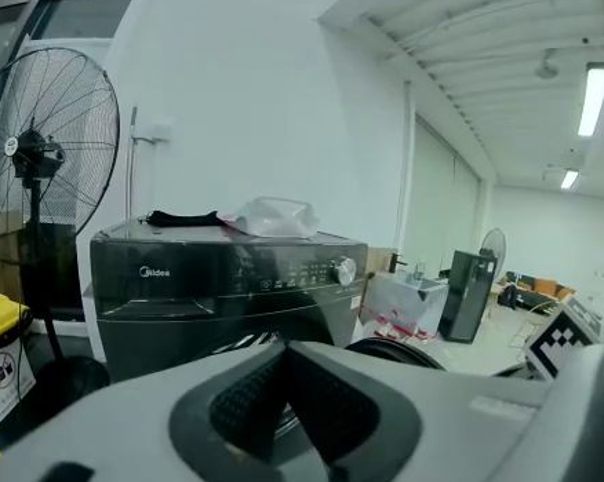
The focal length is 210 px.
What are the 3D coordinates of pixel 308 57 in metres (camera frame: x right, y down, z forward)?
(0.071, -1.206, 1.111)

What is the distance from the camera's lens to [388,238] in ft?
6.044

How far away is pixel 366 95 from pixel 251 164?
1130 mm

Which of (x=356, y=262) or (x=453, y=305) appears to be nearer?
(x=356, y=262)

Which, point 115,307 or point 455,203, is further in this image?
point 455,203

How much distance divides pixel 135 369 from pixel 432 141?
10.856 ft

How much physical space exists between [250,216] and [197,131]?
785 mm

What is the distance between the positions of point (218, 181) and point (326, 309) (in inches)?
33.11

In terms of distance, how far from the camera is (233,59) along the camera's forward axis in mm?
881

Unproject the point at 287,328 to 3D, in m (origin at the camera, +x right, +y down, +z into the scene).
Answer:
(-0.028, 0.184, 0.415)

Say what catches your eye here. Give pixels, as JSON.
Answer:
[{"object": "fan", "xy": [39, 156]}]

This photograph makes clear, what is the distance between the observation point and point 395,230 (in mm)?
1886

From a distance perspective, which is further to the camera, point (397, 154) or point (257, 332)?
point (397, 154)

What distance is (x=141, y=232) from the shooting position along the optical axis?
0.323 meters

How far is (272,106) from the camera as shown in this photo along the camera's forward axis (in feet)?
3.471

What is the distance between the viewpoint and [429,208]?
255.3 cm

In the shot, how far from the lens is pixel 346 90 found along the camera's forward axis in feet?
4.334

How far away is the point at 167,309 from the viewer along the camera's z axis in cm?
28.5
